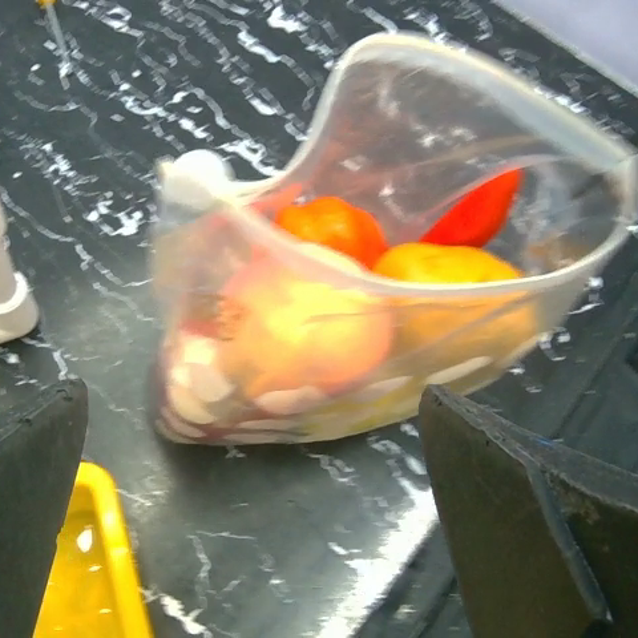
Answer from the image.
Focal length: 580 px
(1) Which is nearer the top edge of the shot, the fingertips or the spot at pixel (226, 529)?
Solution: the fingertips
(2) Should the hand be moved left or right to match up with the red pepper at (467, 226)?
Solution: right
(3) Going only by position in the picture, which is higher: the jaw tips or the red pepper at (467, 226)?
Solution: the red pepper at (467, 226)
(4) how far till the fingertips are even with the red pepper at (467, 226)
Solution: around 0.138 meters
